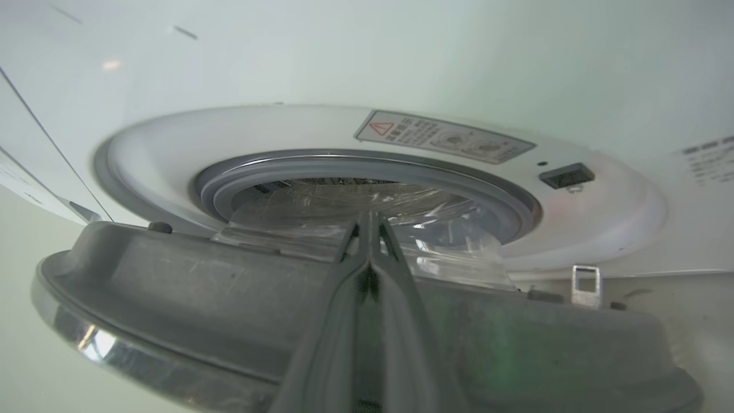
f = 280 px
**From this vantage point, how far off is pixel (679, 114)?
(A) 0.092 m (B) 0.228 m (C) 0.145 m**
(A)

